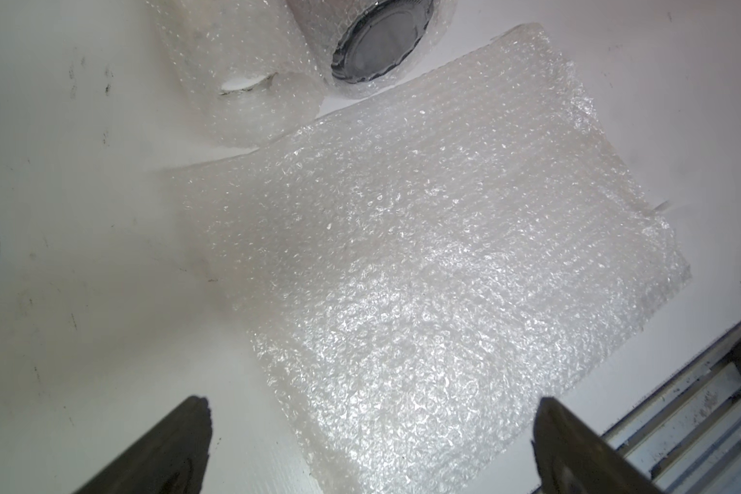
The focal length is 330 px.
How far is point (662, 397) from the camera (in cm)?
30.0
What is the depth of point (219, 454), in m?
0.23
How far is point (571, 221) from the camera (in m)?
0.32
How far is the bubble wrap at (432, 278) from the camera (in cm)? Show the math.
Real span ≈ 39.2 cm
Edges: (264, 363), (632, 178)
Apparent span = √((632 - 264)² + (363 - 178)²) = 412 px
Distance = focal length · real span / apparent span = 330 · 39.2 / 412 = 31.4 cm
